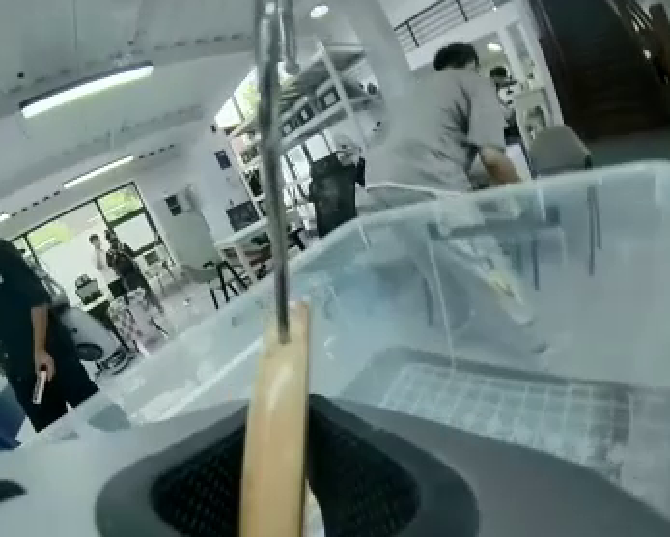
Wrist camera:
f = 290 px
Please determine how far apart the spot at pixel x=149, y=56 and the standing person seen at x=460, y=136 are. Use m.
2.98 meters

Give me the depth of the standing person seen at x=460, y=136. Use m.
0.98 meters

depth from camera for the spot at pixel x=29, y=215
Use m.
3.66 meters

